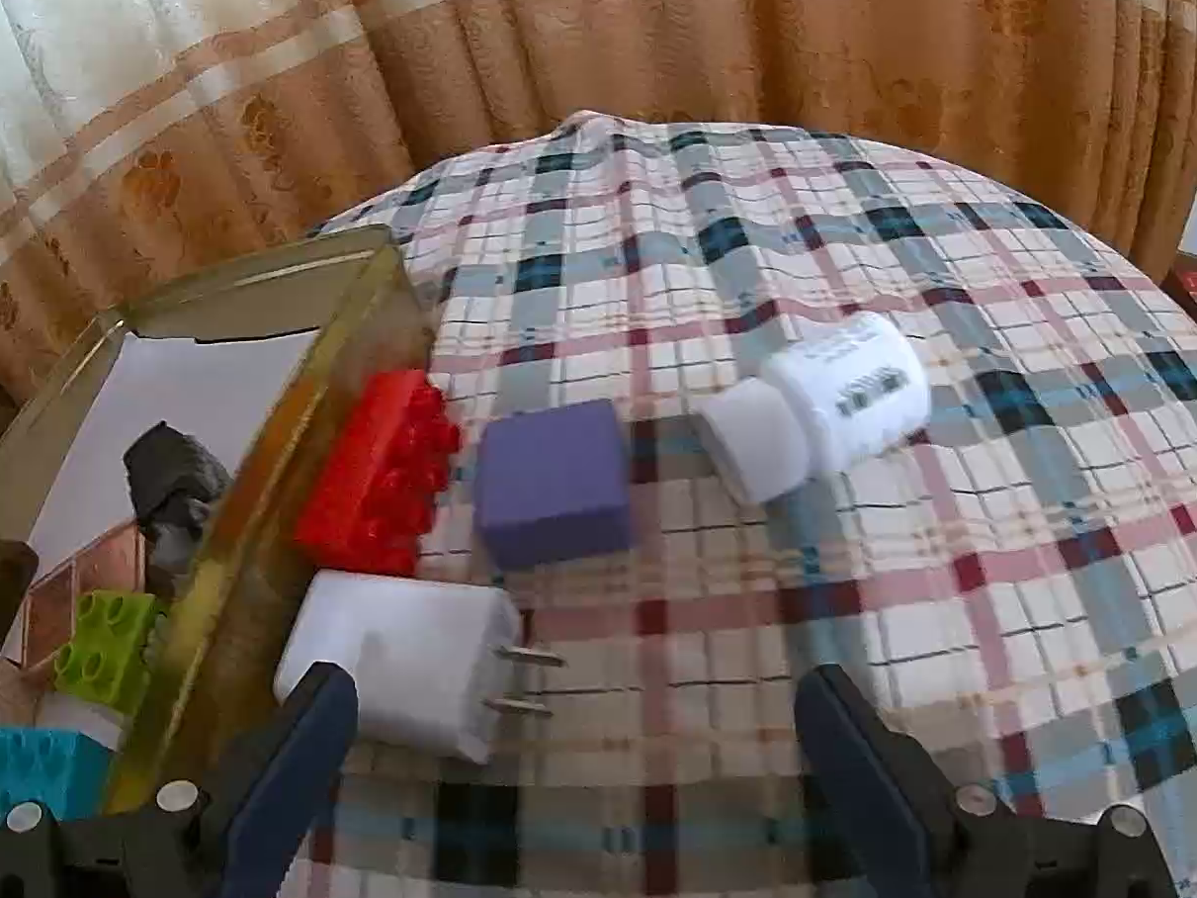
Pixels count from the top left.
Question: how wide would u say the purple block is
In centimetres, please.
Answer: 3.9 cm

